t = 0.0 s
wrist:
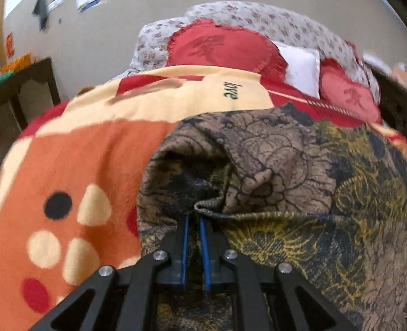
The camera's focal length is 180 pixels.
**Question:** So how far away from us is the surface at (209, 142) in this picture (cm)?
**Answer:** roughly 11.0cm

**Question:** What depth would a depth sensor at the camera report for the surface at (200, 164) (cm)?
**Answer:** roughly 10.7cm

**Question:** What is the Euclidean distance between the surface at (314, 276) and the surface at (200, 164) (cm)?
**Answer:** roughly 9.9cm

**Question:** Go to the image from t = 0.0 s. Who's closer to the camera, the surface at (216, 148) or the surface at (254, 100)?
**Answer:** the surface at (216, 148)

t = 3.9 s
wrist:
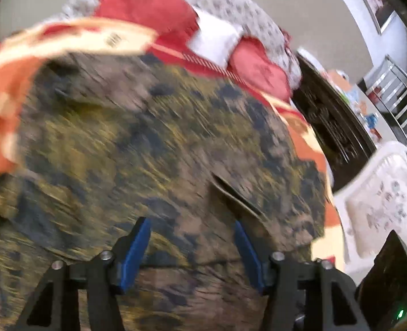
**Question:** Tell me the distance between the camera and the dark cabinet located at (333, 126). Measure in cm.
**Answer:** roughly 88.2cm

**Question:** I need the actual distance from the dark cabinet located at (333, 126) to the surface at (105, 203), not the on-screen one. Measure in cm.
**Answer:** roughly 122.8cm

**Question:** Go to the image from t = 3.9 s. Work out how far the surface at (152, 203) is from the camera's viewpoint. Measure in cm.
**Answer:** roughly 15.0cm

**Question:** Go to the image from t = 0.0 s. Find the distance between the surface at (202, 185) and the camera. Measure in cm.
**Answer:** roughly 10.2cm

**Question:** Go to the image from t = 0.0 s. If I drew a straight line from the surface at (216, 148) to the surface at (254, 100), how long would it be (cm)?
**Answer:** roughly 11.9cm

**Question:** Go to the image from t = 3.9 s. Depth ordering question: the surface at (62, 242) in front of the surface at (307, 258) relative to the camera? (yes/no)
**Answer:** yes

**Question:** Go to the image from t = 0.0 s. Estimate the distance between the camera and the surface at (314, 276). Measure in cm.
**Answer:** roughly 7.0cm

